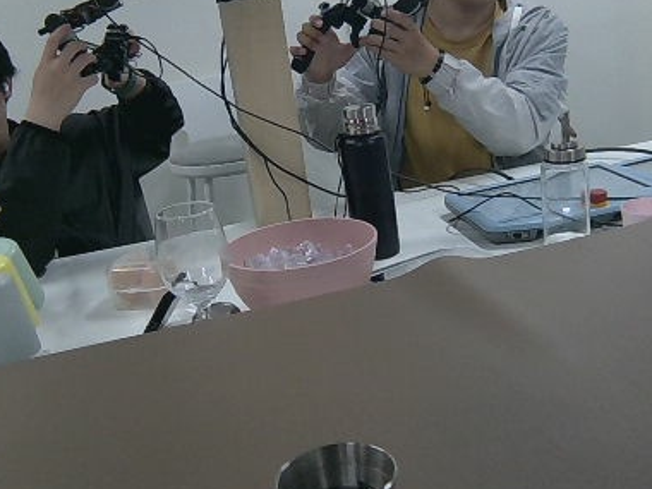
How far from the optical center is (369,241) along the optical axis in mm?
1007

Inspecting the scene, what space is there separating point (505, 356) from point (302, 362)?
165 mm

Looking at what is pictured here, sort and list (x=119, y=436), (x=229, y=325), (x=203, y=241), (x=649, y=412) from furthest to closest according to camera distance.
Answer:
(x=203, y=241), (x=229, y=325), (x=119, y=436), (x=649, y=412)

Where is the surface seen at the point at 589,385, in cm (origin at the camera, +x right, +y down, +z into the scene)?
(18.7, 10.0, 56.9)

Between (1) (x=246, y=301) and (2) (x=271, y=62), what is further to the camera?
(2) (x=271, y=62)

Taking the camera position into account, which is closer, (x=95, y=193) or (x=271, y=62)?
(x=271, y=62)

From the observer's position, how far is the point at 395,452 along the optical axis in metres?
0.53

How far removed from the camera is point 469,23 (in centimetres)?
165.1

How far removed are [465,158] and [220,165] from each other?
84.6cm

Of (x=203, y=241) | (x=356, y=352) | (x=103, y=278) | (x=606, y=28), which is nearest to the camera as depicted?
(x=356, y=352)

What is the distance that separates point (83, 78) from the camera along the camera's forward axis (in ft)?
4.21

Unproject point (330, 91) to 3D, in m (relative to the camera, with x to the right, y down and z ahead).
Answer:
(0.008, -0.296, 1.535)

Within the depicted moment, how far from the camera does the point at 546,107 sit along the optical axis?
159.9cm

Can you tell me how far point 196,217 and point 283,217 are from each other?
1.844ft

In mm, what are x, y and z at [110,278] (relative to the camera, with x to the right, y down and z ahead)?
(-301, 48, 1123)

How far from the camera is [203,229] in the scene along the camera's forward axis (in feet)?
2.72

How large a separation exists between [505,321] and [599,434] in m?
0.18

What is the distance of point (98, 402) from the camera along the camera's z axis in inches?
25.66

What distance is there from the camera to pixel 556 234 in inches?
40.42

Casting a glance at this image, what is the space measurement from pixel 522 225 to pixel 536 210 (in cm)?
6.4

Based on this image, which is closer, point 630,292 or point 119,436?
point 119,436

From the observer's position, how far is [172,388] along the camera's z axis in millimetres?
656

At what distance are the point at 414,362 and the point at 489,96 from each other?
98.4 centimetres
